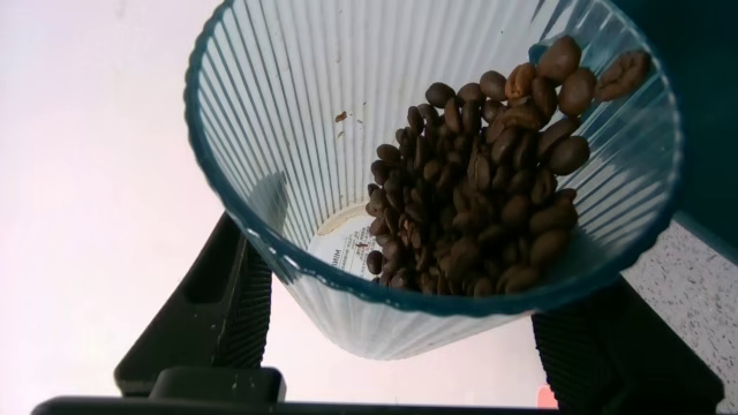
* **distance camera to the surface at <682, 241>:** 229 millimetres
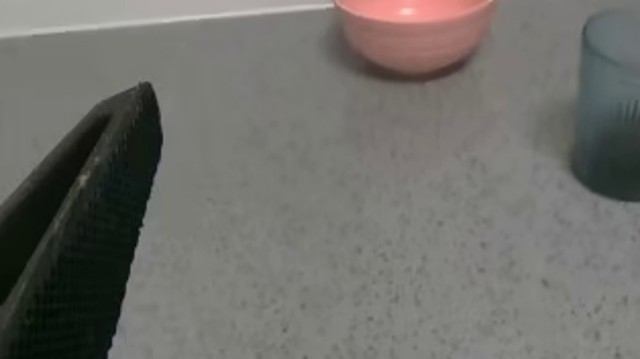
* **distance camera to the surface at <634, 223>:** 422 millimetres
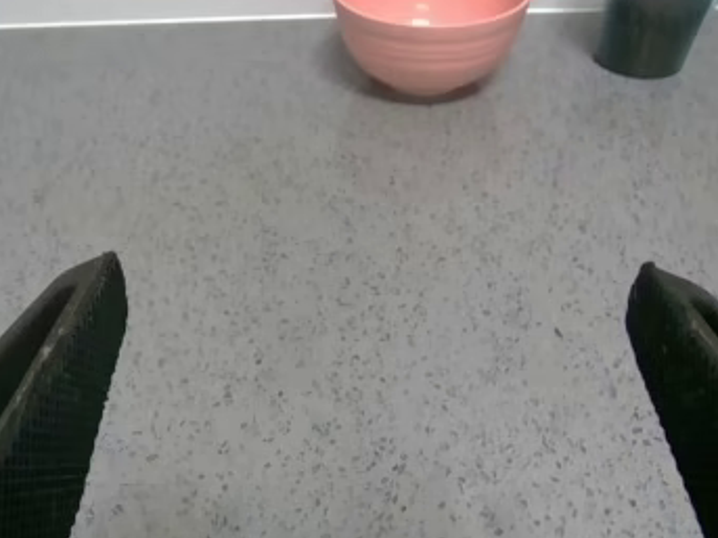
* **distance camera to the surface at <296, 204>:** 436 millimetres
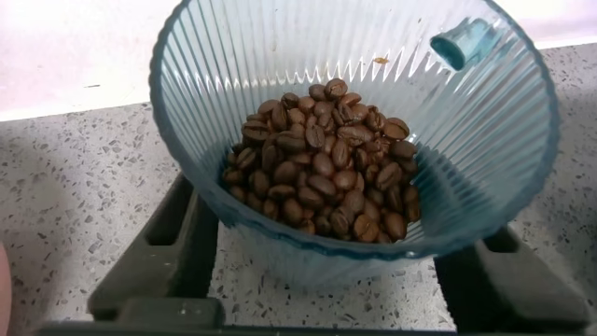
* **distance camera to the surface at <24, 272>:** 138 millimetres
